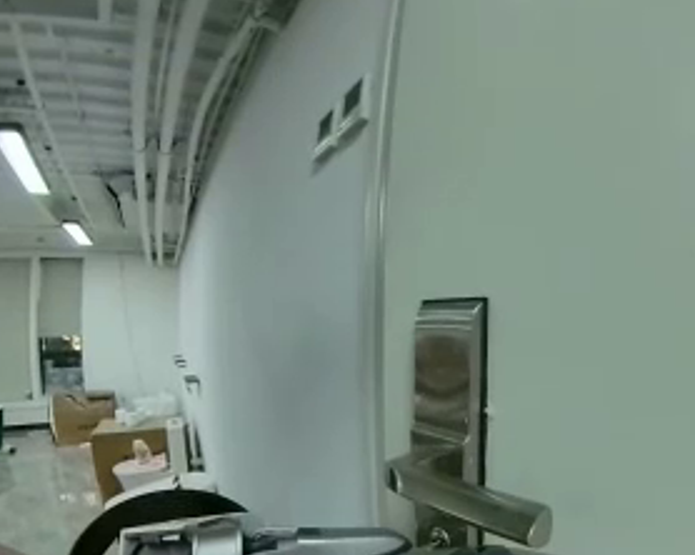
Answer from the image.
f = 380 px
the point at (373, 98) to the point at (398, 381) straight line (centimetres):
45.1
measured distance the point at (208, 451) to the point at (383, 116) (centimetres):
270.4
distance the point at (566, 536) to the point at (513, 421) (centimetres):
8.5
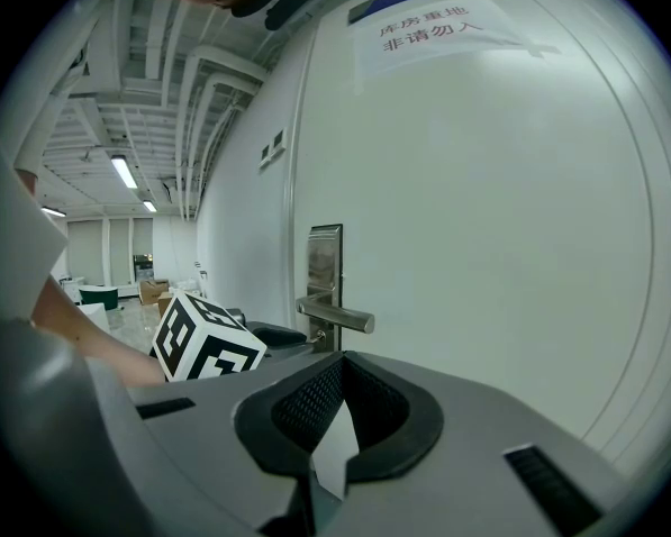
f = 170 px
the point at (471, 205) to the point at (298, 308) straight line (centimetres):
26.5
measured distance the point at (396, 162) to the point at (426, 202) (centimetres):
7.2
distance the point at (370, 281) to the point at (374, 236) (centimetres):
6.4
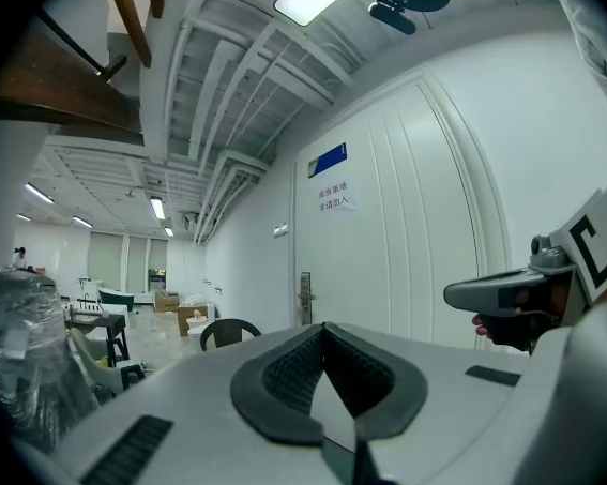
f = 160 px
the point at (201, 307) to the point at (410, 270) straight line (centimetres):
393.5
measured distance the point at (464, 229) to the point at (362, 171) (centimetres):
51.6
distance the point at (207, 207) to the point at (431, 315) (centimetres):
342.6
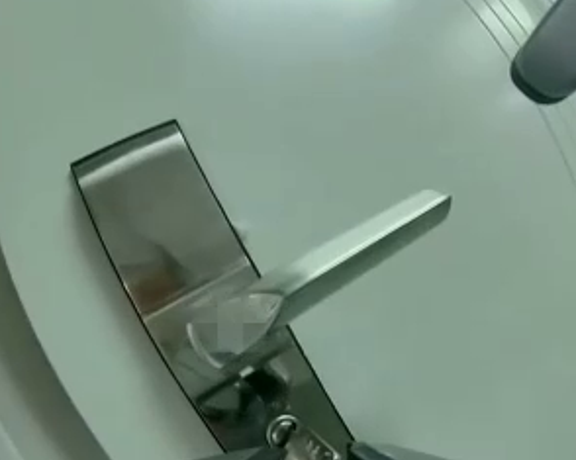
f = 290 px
the point at (330, 271) to the point at (198, 118) straight line (centimetres):
14.2
measured distance the point at (432, 384) to the point at (369, 341) (centimetres):
6.6
distance the point at (185, 181) to the point at (208, 341) (centimetres):
10.2
